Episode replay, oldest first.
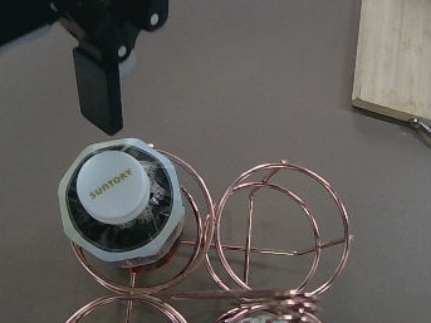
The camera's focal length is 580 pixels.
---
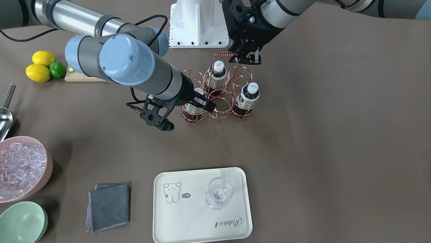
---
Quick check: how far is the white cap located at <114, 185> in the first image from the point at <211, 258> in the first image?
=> About 20.9 centimeters
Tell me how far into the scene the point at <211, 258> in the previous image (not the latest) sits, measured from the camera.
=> About 47.8 centimeters
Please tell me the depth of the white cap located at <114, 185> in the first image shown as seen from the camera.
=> About 28.5 centimeters
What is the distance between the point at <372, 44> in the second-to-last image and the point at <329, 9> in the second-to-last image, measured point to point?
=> About 5.7 centimeters
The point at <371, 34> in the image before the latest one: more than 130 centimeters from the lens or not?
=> No
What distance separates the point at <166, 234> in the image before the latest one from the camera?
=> About 30.6 centimeters
